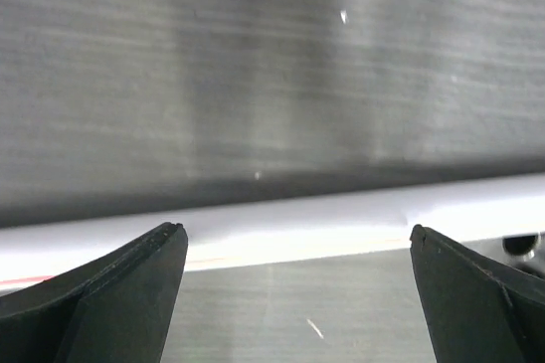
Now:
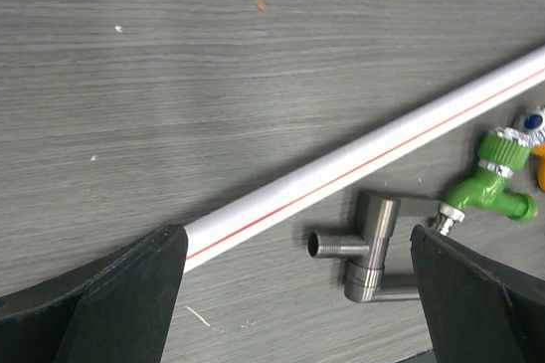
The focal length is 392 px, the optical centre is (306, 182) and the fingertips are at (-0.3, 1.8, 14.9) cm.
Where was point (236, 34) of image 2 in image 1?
[511, 50]
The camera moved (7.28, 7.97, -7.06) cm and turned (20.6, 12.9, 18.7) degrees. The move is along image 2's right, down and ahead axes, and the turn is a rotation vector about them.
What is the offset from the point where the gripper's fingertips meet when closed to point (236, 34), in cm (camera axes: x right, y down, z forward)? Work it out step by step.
Same point in image 1: (511, 50)
Lens distortion: small
Corrected for the turn = (511, 50) rotated by (-20.6, -12.9, -18.7) degrees = (376, 161)
Disparity in x = 376 − 236 = 140 px
Pixels from centre = 376 − 306 = 70 px
Depth = (focal length × move right − pixels from centre × move ahead) ÷ disparity = (392 × 7.28 − 70 × (-7.06)) ÷ 140 = (2853.76 − (-494.2)) ÷ 140 = 3347.96 ÷ 140 = 23.9 cm
Right of the camera = (x − centre x) × depth ÷ focal length = (236 − 306) × 23.9 ÷ 392 = -4.3 cm
Down from the camera = (y − centre y) × depth ÷ focal length = (34 − 182) × 23.9 ÷ 392 = -9.0 cm
From the fingertips = (right, down, depth) − fingertips = (-4.3, -9.0, 23.9) − (-0.3, 1.8, 14.9) = (-4.0, -10.8, 9.0) cm
Is that point where the fingertips would close? no
